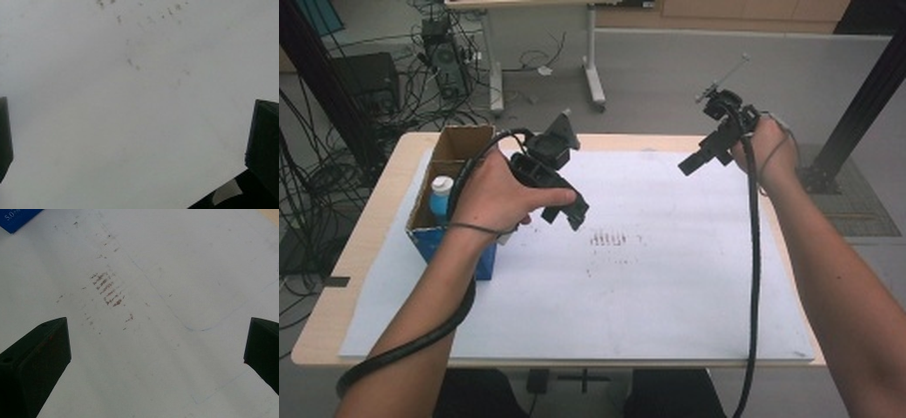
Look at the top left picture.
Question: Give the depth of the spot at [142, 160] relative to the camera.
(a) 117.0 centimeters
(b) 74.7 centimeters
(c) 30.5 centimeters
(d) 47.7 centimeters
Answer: (c) 30.5 centimeters

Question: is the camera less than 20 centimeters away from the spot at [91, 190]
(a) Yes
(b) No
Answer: (b) No

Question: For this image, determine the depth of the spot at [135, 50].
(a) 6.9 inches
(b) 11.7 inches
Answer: (b) 11.7 inches

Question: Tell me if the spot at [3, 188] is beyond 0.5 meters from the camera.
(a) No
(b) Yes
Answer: (a) No

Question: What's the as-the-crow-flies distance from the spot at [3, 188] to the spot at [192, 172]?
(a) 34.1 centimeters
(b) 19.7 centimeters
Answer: (b) 19.7 centimeters

